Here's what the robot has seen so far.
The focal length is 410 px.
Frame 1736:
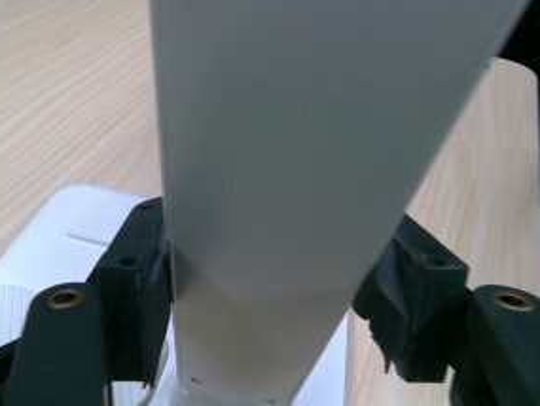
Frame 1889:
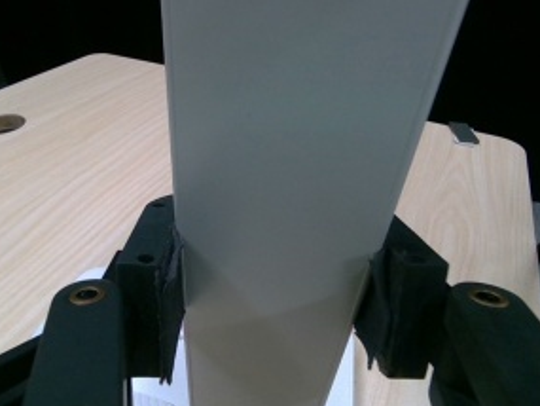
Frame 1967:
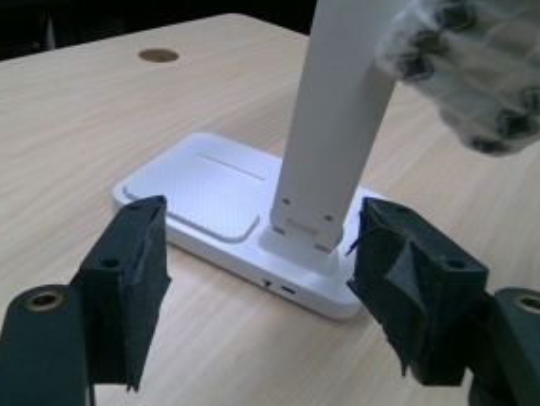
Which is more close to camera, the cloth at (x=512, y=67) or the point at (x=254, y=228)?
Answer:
The cloth at (x=512, y=67)
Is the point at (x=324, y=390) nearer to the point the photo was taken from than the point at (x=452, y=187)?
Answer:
Yes
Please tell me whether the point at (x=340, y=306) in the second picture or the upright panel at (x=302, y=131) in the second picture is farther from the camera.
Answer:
The point at (x=340, y=306) in the second picture
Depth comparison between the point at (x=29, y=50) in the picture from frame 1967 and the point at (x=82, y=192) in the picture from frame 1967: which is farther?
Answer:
The point at (x=29, y=50) in the picture from frame 1967
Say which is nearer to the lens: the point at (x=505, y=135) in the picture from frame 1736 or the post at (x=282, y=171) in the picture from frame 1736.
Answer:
The post at (x=282, y=171) in the picture from frame 1736
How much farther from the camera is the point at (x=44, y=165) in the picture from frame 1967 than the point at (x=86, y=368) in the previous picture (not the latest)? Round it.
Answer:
10 inches
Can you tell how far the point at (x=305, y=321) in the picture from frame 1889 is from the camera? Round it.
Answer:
Approx. 4 inches
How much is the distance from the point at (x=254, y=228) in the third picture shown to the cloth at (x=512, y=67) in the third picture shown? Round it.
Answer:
Approx. 6 inches
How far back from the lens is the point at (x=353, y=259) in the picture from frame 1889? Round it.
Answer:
Approx. 3 inches
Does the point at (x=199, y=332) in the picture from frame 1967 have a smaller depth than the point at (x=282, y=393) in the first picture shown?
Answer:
No
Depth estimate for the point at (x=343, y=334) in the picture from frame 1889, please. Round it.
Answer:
Approx. 4 inches
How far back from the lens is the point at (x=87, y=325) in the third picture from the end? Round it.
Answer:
Approx. 2 inches
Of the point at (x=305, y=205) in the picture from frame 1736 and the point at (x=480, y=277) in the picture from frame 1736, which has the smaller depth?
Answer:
The point at (x=305, y=205) in the picture from frame 1736
